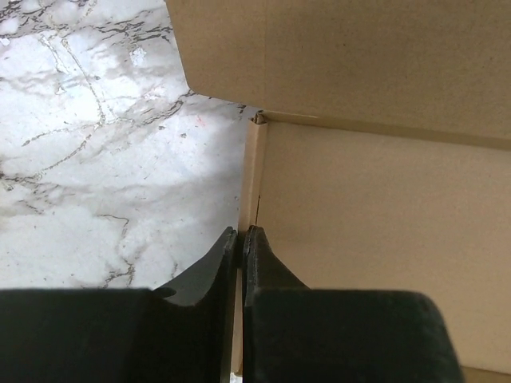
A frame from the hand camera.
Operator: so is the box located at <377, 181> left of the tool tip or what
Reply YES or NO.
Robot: NO.
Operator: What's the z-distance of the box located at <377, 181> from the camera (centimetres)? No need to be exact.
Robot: About 15 centimetres.
